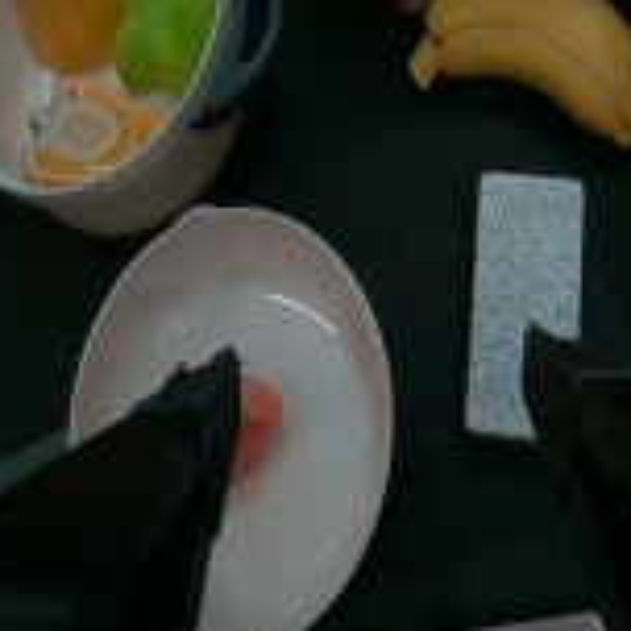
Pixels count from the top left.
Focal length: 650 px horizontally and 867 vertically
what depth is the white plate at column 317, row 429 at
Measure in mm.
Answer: about 247 mm
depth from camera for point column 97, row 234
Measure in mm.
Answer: about 276 mm
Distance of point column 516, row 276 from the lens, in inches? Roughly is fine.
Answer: about 10 in
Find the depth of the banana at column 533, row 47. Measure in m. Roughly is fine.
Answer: about 0.25 m
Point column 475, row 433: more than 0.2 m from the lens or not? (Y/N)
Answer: Y
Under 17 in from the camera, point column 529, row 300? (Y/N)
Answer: Y
